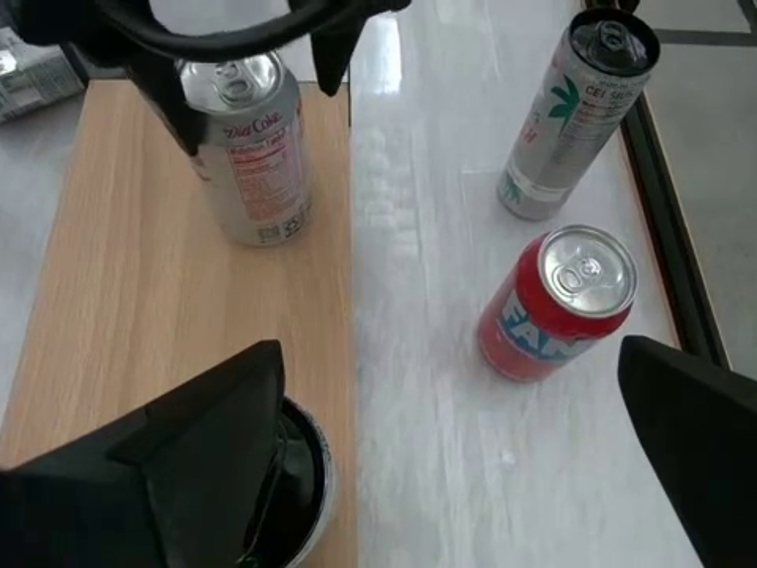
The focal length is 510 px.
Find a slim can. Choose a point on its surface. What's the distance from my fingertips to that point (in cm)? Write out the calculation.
Where the fingertips would meet: pixel (455, 370), depth ≈ 10.9 cm
Slim can: pixel (604, 56), depth ≈ 29.1 cm
Ahead = object depth - fingertip depth = 29.1 - 10.9 = 18.2 cm
Right of the fingertips ≈ 10.3 cm
Down from the fingertips ≈ -14.8 cm
Straight-line distance = √(ahead² + right² + down²) = √(18.2² + 10.3² + (-14.8)²) = 25.6 cm
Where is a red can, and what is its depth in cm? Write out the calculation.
Position in the image: (559, 306)
Opposite edges: (522, 254), (586, 348)
Span in the image = √((586 - 522)² + (348 - 254)²) = 114 px
Actual span ≈ 6.1 cm
Depth = focal length × actual span / span in the image = 510 × 6.1 / 114 = 27.3 cm
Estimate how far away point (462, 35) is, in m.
0.511
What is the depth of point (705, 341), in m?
0.379
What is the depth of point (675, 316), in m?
0.398
